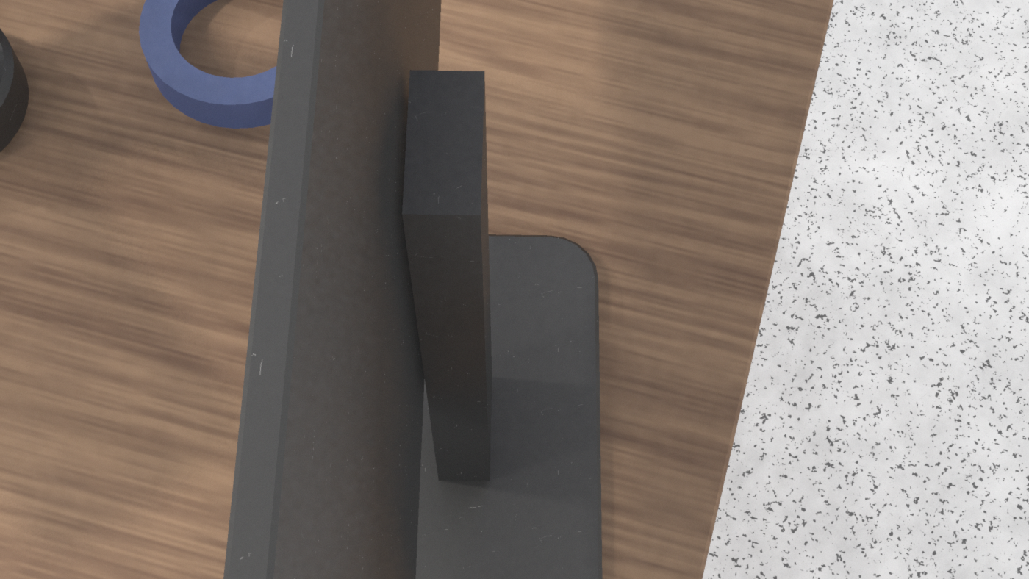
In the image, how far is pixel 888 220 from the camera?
5.314 ft

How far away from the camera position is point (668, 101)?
805 mm

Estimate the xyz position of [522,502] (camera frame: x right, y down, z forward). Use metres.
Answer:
(0.004, 0.103, 0.692)

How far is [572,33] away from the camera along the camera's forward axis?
825mm

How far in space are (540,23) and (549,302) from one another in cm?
18.4

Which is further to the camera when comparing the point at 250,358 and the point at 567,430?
the point at 567,430

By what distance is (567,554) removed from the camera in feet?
2.234

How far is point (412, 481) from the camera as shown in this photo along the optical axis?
21.25 inches

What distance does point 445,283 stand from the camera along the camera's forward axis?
49.9 centimetres

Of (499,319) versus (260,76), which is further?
(260,76)

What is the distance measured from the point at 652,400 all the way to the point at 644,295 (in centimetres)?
5.9

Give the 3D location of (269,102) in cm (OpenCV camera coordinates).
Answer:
(-13.4, -10.2, 77.9)

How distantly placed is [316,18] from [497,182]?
50.7cm

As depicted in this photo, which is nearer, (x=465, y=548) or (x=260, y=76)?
(x=465, y=548)

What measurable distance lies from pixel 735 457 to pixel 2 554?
93.9cm

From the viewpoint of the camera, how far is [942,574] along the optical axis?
1.442 m

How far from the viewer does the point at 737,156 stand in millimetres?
789

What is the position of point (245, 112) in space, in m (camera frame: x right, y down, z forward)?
(-0.147, -0.097, 0.781)

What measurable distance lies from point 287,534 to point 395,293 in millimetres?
214

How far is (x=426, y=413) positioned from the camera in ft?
2.335

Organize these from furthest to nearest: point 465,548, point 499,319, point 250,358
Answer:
point 499,319 → point 465,548 → point 250,358

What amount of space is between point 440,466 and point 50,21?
14.42 inches

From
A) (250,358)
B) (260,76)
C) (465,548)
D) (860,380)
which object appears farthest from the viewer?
(860,380)
